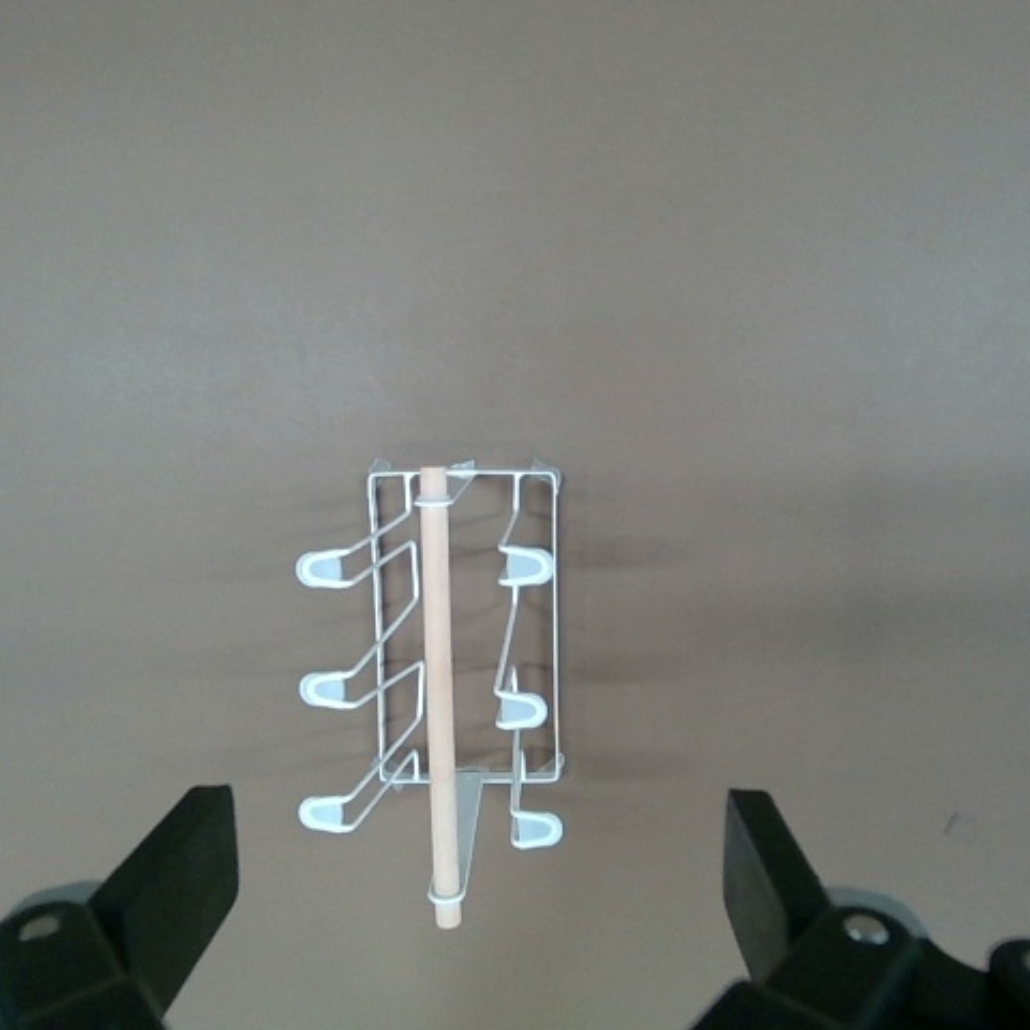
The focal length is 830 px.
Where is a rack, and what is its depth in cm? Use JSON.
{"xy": [404, 670], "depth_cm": 60.9}
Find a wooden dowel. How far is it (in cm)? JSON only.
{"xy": [432, 477], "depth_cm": 41.3}
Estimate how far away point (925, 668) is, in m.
0.604
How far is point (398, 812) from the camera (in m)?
0.624
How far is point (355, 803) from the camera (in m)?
0.623
